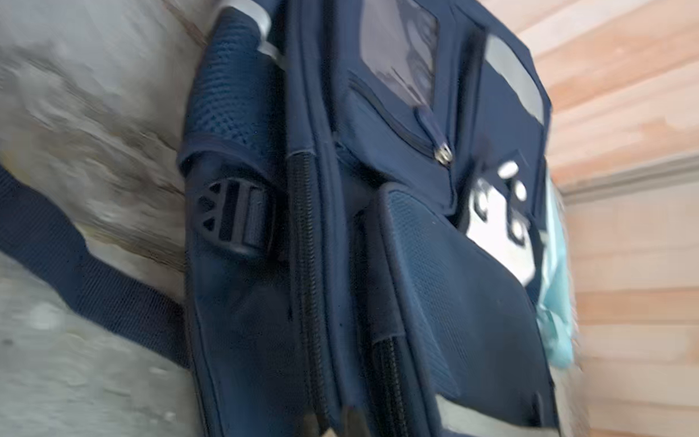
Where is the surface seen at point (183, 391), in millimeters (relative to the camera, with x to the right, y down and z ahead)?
(-83, 80, 188)

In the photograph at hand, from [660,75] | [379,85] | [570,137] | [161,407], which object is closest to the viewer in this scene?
[161,407]

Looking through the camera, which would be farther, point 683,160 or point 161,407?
point 683,160

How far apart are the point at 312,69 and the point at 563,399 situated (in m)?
0.648

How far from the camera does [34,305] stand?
149mm

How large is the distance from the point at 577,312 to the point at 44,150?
37.14 inches

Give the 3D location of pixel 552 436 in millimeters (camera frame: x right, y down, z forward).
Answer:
(129, 130, 255)

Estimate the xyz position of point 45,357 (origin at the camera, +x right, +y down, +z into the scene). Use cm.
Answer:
(-12.4, 5.2, 14.9)

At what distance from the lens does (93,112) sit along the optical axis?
17.6cm

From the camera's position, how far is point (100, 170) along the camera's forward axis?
174 mm

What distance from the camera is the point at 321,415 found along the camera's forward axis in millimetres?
136

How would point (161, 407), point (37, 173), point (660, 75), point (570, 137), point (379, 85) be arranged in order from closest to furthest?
point (37, 173) → point (161, 407) → point (379, 85) → point (660, 75) → point (570, 137)

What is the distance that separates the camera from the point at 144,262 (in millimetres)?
183

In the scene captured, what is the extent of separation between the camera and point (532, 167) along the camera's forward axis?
1.163ft

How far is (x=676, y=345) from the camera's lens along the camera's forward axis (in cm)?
73.0

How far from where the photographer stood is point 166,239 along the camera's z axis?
0.633 feet

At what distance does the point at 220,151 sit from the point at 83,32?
0.321 ft

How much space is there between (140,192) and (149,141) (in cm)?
2.7

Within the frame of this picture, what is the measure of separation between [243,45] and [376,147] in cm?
8.3

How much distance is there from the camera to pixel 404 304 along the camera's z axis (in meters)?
0.165

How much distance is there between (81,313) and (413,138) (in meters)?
0.193

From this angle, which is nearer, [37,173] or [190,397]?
[37,173]

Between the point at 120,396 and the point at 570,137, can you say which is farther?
the point at 570,137
